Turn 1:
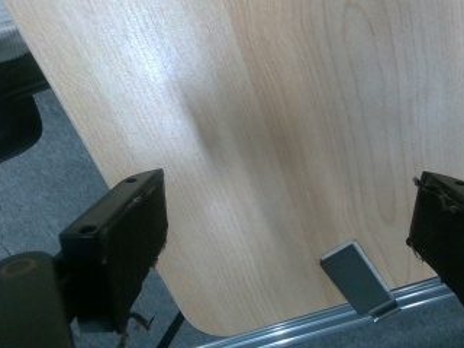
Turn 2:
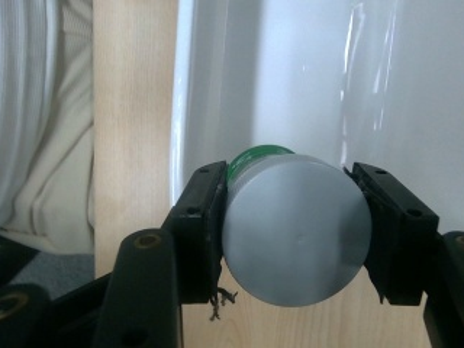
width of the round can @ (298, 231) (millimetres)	39
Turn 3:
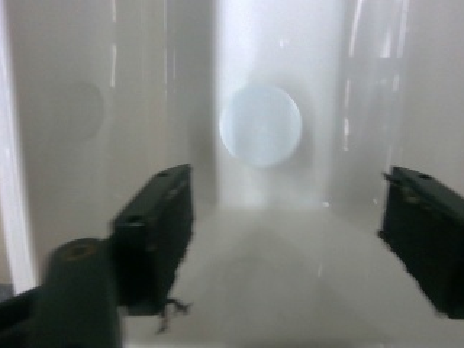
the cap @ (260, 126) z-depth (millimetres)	211
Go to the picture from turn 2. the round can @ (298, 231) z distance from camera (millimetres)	83
